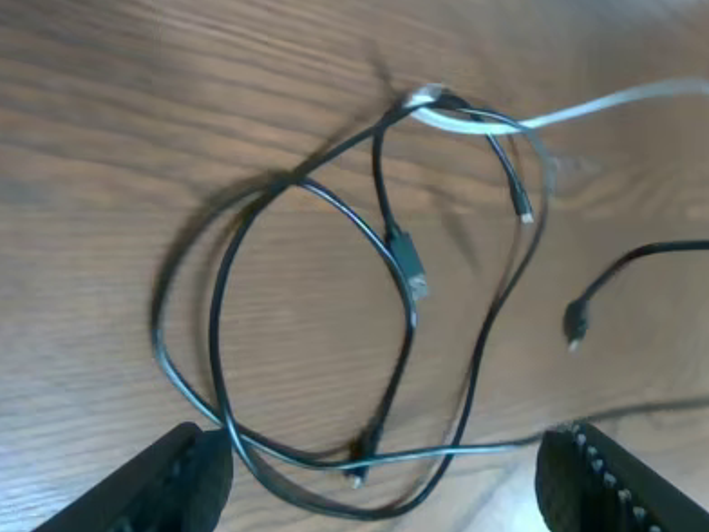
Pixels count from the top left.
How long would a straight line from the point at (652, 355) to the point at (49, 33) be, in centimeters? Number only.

57.0

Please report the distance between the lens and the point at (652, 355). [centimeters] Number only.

57.6

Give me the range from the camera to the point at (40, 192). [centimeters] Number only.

24.0

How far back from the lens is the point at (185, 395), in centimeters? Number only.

27.4

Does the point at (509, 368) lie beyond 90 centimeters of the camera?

no

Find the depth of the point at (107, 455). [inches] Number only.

9.9

